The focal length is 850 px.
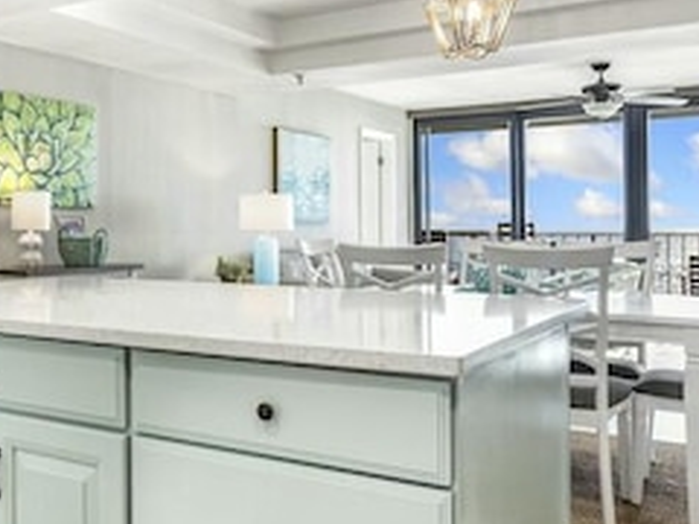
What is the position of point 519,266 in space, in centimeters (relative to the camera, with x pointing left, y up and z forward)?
(-58, -1, 332)

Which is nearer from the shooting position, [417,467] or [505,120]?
[417,467]

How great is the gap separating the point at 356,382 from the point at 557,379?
78 centimetres

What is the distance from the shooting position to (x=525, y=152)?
9940 mm

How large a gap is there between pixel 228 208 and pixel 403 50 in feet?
6.09

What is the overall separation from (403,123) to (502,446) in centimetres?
869

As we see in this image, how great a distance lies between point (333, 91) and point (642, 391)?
5335 mm

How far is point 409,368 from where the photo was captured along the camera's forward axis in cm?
137

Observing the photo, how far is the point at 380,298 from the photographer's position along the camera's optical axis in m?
2.43

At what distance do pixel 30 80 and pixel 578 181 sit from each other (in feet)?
22.4

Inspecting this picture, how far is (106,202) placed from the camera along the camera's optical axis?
5286 millimetres

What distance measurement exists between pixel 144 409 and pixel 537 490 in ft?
2.68

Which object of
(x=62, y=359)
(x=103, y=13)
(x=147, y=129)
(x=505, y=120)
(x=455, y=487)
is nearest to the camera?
(x=455, y=487)

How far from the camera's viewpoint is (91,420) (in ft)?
5.49

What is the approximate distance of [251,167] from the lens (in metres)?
7.03

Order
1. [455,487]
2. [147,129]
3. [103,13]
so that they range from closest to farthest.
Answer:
[455,487]
[103,13]
[147,129]

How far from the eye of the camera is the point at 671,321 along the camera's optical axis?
3325mm

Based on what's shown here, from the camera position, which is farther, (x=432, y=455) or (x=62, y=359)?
(x=62, y=359)

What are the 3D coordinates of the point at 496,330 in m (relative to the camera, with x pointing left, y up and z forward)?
(-0.25, -0.12, 1.69)

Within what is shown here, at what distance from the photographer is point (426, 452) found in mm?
1407

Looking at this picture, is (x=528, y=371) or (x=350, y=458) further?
(x=528, y=371)

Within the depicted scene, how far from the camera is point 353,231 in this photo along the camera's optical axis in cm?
884

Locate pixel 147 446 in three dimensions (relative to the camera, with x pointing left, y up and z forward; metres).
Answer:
(0.40, -0.36, 1.62)
